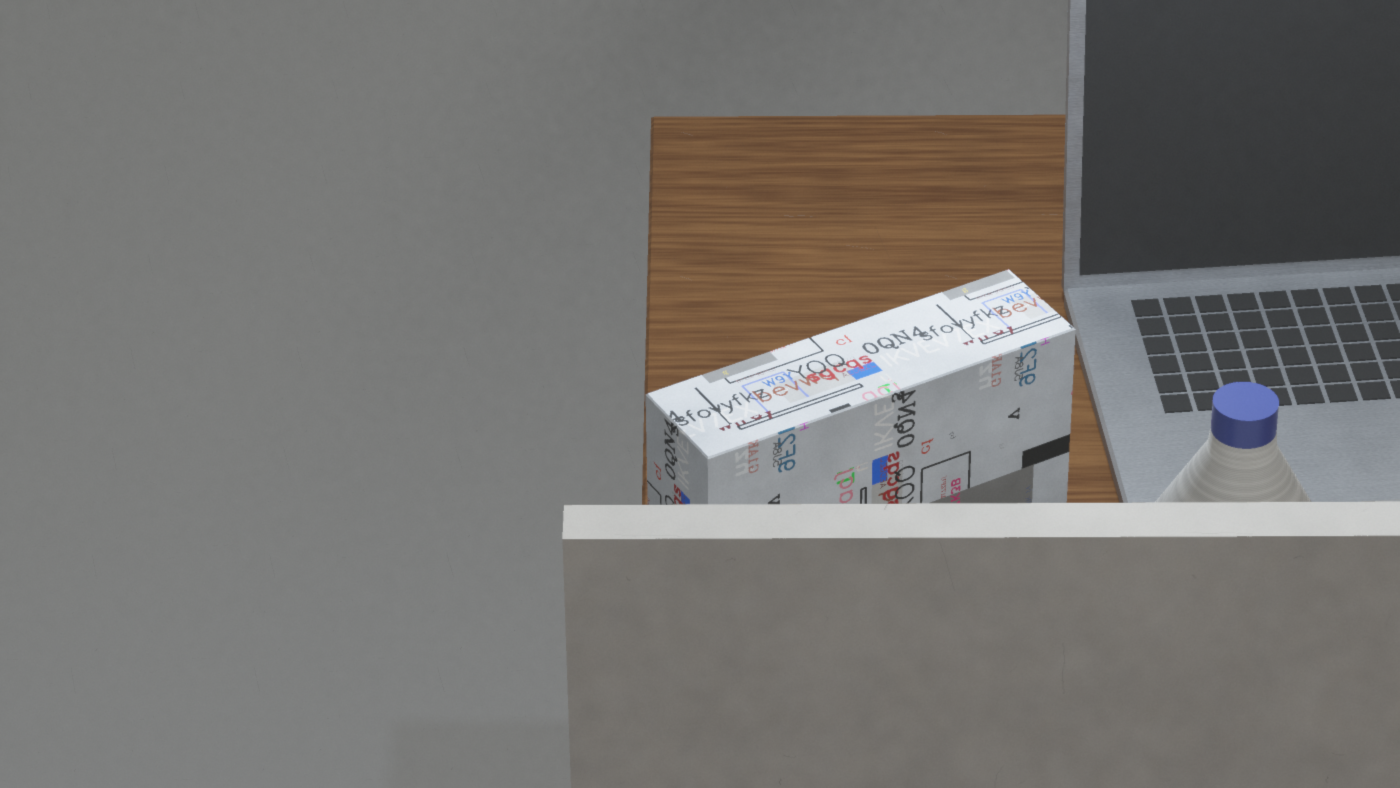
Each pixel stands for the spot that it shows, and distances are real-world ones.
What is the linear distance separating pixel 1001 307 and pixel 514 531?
1.758m

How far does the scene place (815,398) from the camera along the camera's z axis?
2.019 meters

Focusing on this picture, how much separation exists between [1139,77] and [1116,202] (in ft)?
0.264

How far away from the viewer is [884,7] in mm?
4497

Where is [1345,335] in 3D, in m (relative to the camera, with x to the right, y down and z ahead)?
(0.374, -0.034, 2.552)

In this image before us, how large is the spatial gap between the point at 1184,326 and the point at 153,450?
1546 mm

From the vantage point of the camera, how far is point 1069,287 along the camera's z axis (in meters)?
2.594

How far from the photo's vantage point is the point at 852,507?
1600 mm

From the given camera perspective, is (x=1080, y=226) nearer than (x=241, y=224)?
Yes

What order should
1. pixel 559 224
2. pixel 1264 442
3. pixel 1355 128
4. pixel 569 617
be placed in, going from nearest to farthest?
pixel 569 617 < pixel 1264 442 < pixel 1355 128 < pixel 559 224

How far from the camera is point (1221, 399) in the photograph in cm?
200.0

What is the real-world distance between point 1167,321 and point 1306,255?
9.9 cm

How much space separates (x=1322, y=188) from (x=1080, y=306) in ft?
0.517

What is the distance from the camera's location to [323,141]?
4303 mm

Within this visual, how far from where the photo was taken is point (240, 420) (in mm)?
3934

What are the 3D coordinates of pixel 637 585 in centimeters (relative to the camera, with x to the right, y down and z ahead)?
(-2.3, 7.0, 159.9)

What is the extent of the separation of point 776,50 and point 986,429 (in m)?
2.393

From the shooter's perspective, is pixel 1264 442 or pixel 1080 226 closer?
pixel 1264 442

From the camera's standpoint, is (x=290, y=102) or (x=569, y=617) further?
(x=290, y=102)

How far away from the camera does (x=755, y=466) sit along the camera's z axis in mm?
2002

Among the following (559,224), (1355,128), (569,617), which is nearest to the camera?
(569,617)

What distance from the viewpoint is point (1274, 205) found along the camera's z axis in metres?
2.580

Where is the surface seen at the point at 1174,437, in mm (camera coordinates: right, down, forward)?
(267, 24, 2475)
